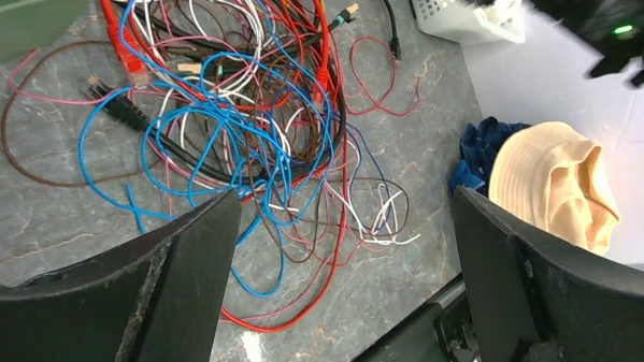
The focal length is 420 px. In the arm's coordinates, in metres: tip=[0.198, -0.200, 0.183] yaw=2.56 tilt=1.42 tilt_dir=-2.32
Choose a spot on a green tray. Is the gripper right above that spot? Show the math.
Green tray: pixel (27, 11)
Where the gripper would land: (130, 264)
Gap right in the picture ≈ -0.096 m
Gap up in the picture ≈ 0.092 m
Picture right, in the arm's axes = (cos(yaw), sin(yaw)) = (cos(2.56), sin(2.56)) = (-0.836, 0.549)
Picture up, in the arm's axes = (-sin(yaw), cos(yaw)) = (-0.549, -0.836)
Move = gap right * picture right + gap up * picture up = -0.096 * (-0.836, 0.549) + 0.092 * (-0.549, -0.836) = (0.030, -0.130) m
Target = tip + move = (0.198, -0.200) + (0.030, -0.130) = (0.228, -0.330) m
Distance to move = sqrt(0.030^2 + (-0.130)^2) = 0.133 m
Lined up (within 0.02 m)? 0.133 >= 0.02, so no
